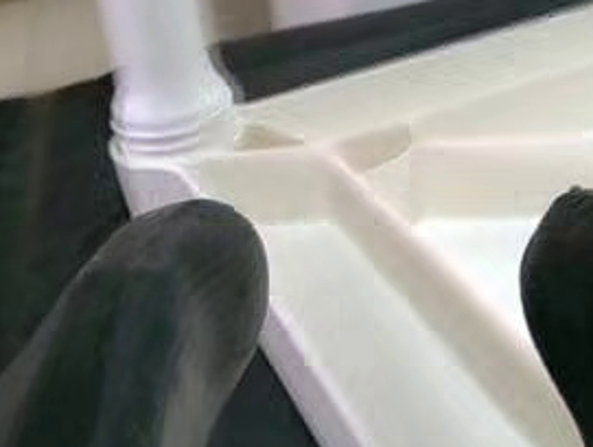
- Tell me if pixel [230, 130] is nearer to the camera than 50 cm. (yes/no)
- Yes
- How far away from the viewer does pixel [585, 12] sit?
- In camera coordinates, pixel [585, 12] has a depth of 39.7 cm.
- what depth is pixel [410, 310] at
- Pixel [410, 310] lies at roughly 26.8 cm from the camera.
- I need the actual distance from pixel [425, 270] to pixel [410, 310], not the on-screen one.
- The 3D distance between pixel [425, 270] and pixel [410, 310] comes to 1.3 cm.
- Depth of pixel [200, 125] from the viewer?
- Relative to the camera, pixel [200, 125] sits at a depth of 32.7 cm.
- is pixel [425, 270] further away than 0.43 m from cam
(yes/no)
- No
